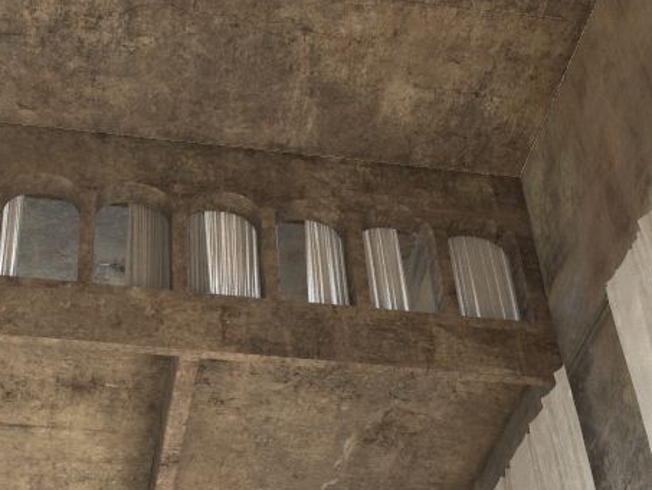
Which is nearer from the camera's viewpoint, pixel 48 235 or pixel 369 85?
pixel 369 85

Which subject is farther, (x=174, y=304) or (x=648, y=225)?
(x=174, y=304)

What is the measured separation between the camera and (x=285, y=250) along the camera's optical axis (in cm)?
1734

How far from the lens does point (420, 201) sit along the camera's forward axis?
13.4 meters

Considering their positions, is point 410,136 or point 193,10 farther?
point 410,136

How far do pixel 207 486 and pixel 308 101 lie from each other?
4186mm

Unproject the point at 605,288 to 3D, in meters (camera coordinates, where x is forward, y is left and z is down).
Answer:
(11.46, -2.44, 0.40)

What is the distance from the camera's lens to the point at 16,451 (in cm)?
1306

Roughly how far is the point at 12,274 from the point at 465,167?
4.88 meters

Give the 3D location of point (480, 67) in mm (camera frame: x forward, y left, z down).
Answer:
(12978, -1463, -1648)

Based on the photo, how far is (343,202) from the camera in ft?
43.0

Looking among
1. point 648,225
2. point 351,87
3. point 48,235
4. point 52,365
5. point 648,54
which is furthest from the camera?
point 48,235

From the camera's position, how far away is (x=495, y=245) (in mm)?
13668

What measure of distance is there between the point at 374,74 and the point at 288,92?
0.85 metres

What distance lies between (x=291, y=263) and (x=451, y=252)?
174 inches

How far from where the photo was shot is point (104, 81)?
12698 mm

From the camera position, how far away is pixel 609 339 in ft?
36.8

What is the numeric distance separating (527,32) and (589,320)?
2.86 m

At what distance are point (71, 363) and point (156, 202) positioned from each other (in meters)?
1.83

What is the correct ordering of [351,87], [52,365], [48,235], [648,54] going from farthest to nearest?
[48,235]
[351,87]
[52,365]
[648,54]

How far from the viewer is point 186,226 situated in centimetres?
1240

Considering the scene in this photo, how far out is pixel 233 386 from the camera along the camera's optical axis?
1259 centimetres

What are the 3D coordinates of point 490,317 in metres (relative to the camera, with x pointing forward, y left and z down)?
(12.88, -1.63, 0.73)
